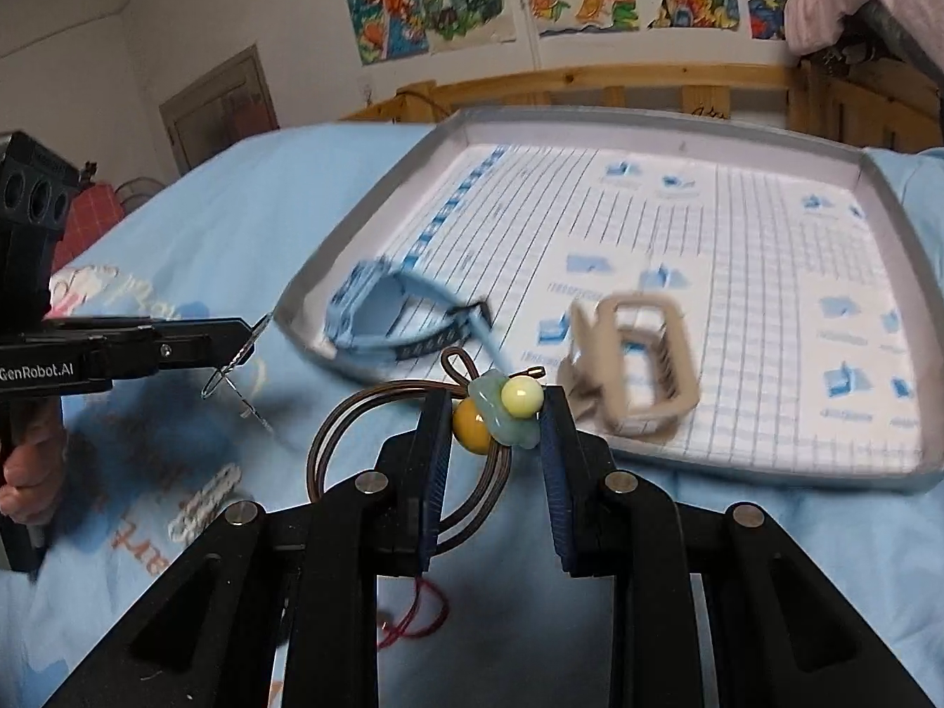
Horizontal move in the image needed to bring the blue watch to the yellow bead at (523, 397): right.
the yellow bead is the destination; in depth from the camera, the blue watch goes closer
